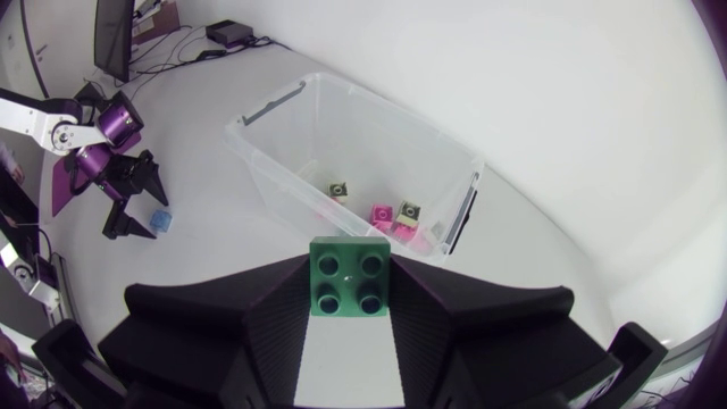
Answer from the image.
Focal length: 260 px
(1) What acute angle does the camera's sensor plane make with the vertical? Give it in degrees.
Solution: 55 deg
